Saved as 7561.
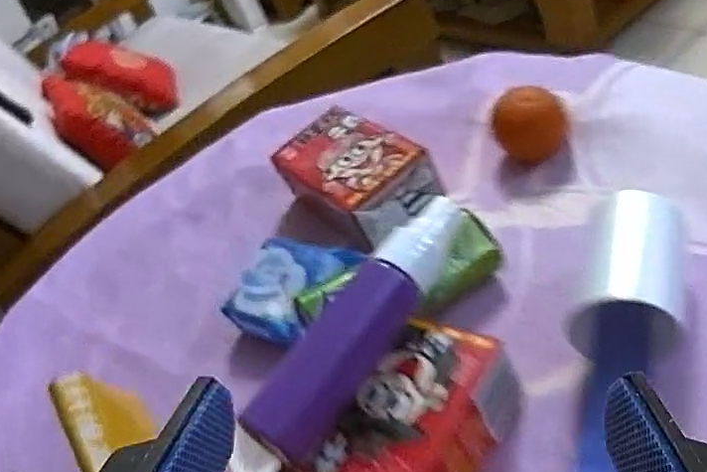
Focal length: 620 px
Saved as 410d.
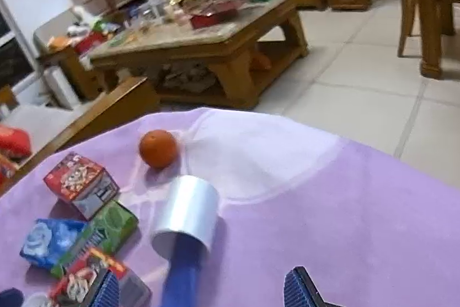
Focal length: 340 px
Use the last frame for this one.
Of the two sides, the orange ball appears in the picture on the left.
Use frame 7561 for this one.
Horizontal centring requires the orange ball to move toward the left.
